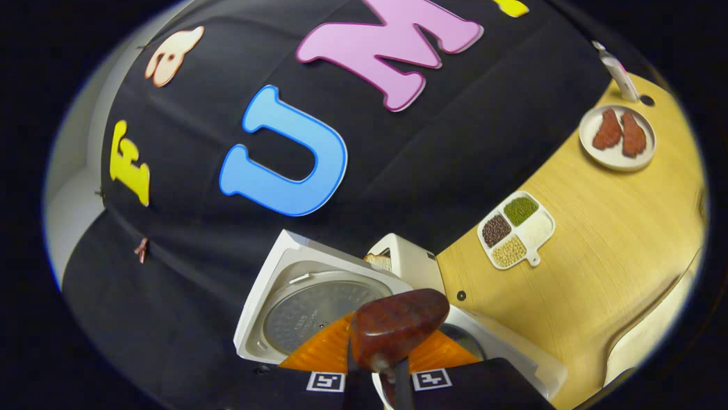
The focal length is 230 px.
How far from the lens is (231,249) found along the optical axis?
0.577 metres

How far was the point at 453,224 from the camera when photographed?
1.957 ft

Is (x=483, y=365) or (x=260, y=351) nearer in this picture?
(x=483, y=365)

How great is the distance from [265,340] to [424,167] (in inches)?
19.79

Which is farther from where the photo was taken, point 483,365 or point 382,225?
point 382,225

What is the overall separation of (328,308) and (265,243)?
41.2cm

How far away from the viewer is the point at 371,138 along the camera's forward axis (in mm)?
475

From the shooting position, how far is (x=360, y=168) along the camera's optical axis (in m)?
0.511

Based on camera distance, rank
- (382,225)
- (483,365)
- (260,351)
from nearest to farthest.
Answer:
(483,365) → (260,351) → (382,225)

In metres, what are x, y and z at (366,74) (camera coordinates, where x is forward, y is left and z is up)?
(0.394, -0.001, 0.313)

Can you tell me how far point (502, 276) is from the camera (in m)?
0.361

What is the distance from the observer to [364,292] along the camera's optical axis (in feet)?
0.872

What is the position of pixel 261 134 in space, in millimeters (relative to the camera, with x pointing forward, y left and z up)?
(456, 238, 186)

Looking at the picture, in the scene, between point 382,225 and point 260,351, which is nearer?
point 260,351

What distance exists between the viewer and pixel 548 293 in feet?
0.824

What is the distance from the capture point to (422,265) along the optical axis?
0.463 m

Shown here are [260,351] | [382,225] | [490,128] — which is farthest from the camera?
[382,225]

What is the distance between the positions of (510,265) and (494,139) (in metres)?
0.340

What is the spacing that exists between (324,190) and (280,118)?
0.726ft

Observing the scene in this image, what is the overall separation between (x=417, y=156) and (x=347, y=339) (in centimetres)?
46.7

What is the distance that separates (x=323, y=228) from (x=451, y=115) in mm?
452

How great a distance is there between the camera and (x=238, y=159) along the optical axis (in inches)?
18.89

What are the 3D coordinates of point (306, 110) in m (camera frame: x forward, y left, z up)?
(0.436, 0.126, 0.232)
